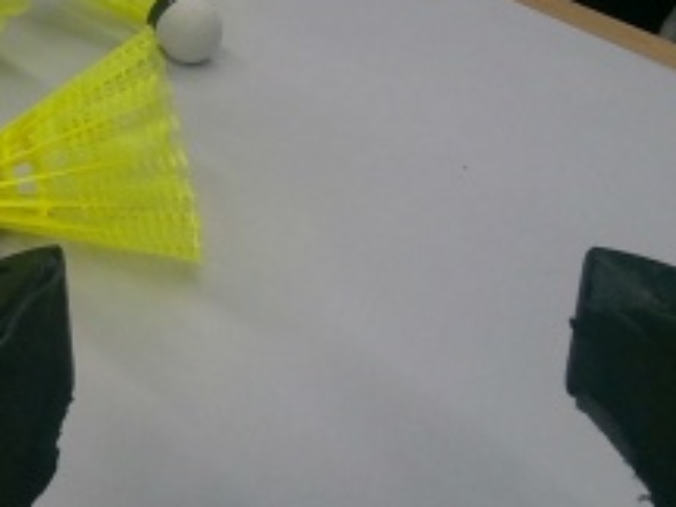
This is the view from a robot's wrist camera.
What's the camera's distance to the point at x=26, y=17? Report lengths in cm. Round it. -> 28 cm
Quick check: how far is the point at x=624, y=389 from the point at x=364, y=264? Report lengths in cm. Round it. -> 13 cm
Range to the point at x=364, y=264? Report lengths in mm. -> 211 mm
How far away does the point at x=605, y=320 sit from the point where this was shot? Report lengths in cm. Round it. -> 9 cm
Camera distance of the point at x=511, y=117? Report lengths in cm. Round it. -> 30 cm
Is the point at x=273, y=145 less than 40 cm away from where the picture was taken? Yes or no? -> Yes
